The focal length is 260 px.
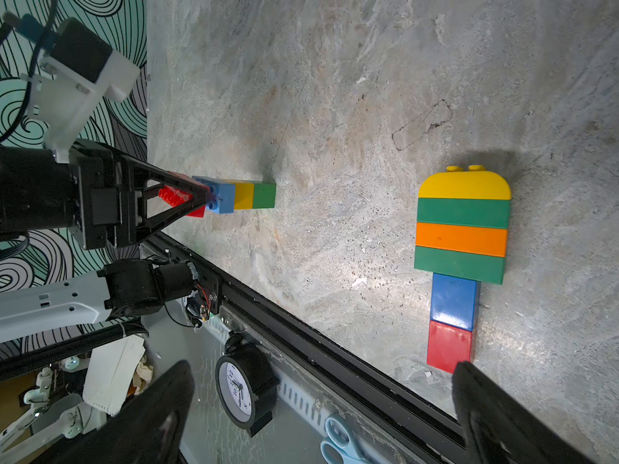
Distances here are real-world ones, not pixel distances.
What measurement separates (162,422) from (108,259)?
0.773m

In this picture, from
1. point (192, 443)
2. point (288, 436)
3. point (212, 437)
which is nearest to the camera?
point (288, 436)

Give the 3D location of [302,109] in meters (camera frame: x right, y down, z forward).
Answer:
(-0.008, -0.144, 0.328)

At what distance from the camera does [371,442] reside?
0.299 m

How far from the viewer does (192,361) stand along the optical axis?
0.587m

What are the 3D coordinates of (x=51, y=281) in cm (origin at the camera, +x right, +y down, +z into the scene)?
(-60.2, 10.7, 63.5)

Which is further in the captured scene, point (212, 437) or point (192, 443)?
point (192, 443)

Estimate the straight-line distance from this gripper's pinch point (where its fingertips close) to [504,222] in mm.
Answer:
167

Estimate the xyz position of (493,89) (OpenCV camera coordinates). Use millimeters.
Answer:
(146, -105, 201)

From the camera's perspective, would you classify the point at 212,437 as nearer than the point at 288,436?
No

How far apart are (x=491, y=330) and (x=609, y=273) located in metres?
0.085

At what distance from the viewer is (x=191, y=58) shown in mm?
482

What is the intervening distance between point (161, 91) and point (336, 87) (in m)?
0.461

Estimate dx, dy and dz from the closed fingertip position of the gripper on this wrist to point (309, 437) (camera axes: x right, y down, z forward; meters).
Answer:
(-0.003, 0.216, 0.270)

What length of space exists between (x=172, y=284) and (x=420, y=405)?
16.81 inches

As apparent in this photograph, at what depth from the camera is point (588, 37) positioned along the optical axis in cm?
16.6

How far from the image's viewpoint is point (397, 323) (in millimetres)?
271

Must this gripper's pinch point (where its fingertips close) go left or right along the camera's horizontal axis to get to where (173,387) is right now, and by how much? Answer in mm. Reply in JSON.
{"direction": "left", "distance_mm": 48}

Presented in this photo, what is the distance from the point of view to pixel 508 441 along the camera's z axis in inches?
2.74

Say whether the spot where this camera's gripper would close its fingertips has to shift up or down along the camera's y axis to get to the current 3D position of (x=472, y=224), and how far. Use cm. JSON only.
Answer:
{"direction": "up", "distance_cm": 5.5}

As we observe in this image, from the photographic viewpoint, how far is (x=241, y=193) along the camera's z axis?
0.326 meters

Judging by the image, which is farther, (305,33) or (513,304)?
(305,33)

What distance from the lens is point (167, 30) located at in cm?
53.1

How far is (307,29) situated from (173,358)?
2.298 feet

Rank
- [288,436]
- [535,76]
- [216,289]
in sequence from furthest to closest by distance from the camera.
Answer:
[216,289], [288,436], [535,76]

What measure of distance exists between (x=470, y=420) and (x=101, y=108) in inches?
32.30

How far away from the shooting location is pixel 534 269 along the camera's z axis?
194 millimetres
